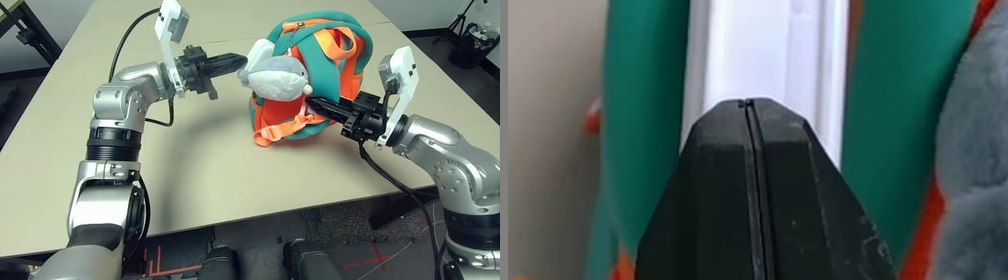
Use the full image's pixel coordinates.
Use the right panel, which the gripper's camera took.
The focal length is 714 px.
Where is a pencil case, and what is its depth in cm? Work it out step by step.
Location: (771, 8)
Edges: (690, 16), (846, 26)
Size in pixels = sqrt((846 - 690)^2 + (26 - 16)^2) = 156 px
True size ≈ 2.8 cm
Depth = focal length * true size / size in pixels = 714 * 2.8 / 156 = 12.8 cm
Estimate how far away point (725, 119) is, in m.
0.108
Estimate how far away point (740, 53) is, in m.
0.127
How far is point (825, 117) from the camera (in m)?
0.125
